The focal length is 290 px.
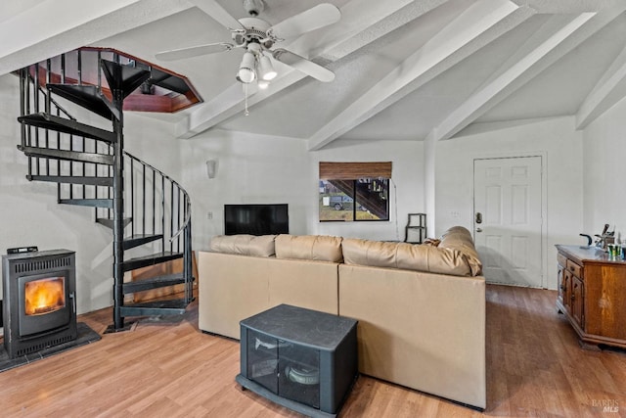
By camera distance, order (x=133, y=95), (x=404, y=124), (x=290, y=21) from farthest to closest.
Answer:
(x=404, y=124), (x=133, y=95), (x=290, y=21)

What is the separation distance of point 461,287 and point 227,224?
3.69m

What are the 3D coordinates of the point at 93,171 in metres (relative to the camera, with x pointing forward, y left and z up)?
(3.56, 2.69, 0.45)

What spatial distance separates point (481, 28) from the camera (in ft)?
7.63

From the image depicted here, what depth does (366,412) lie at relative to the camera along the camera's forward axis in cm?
176

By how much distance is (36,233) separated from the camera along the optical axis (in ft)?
10.1

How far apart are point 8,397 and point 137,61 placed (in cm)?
275

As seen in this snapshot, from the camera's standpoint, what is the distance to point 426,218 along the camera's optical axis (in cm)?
523

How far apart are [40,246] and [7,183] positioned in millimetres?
696

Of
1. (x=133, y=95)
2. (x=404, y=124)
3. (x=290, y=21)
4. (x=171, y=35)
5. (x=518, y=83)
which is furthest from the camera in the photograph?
(x=404, y=124)

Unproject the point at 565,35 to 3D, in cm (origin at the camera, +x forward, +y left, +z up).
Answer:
(243, -211, 144)

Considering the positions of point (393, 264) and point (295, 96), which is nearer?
point (393, 264)

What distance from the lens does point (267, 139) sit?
5.12 metres

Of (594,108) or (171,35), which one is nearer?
(171,35)

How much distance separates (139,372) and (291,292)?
1.29 metres

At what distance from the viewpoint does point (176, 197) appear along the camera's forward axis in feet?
14.4

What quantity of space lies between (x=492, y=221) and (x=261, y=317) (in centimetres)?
401

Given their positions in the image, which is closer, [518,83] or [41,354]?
[41,354]

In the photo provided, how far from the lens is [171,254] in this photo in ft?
11.2

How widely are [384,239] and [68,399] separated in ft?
15.2

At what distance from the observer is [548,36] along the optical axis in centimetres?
257

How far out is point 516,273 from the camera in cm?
436

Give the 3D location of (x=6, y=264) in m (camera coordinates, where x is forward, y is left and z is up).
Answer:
(2.37, 2.49, -0.45)
